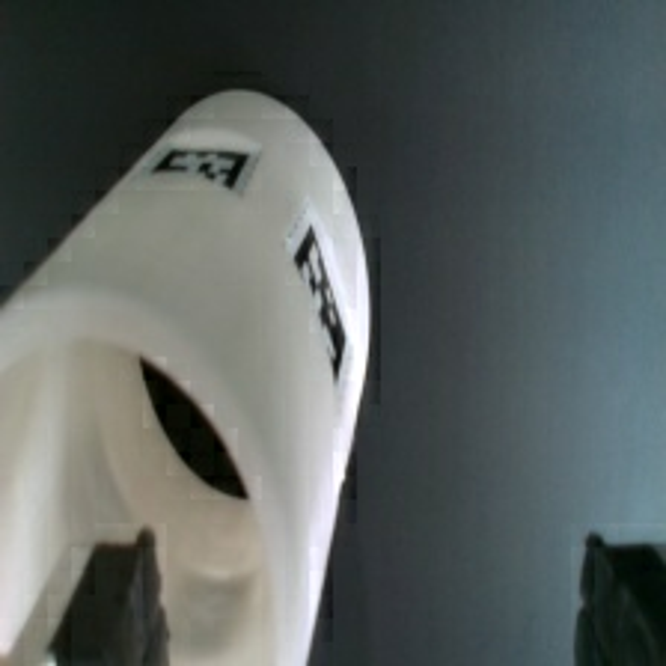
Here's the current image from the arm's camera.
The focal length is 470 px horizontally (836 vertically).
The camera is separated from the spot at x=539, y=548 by 18 cm.
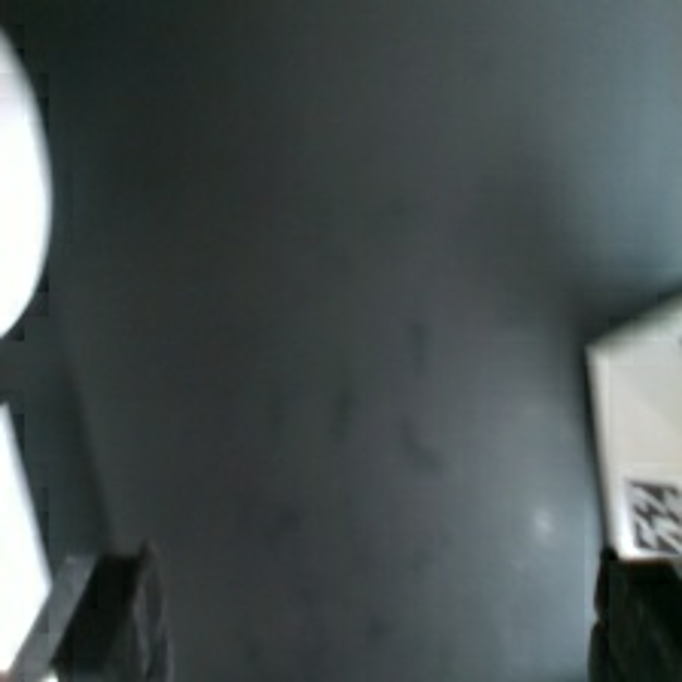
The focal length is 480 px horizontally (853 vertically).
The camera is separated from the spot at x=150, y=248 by 21 cm.
